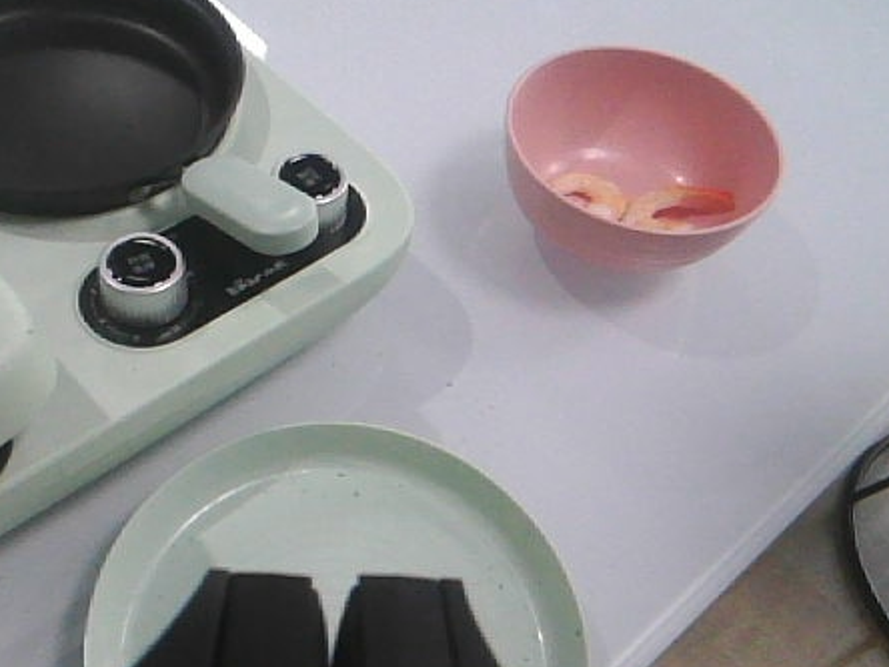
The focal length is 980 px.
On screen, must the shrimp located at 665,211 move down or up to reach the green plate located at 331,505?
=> down
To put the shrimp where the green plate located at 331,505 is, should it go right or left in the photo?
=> left
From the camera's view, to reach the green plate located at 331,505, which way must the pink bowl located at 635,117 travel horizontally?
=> left
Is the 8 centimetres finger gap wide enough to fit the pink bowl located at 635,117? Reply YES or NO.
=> NO
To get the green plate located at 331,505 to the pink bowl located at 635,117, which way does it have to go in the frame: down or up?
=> up
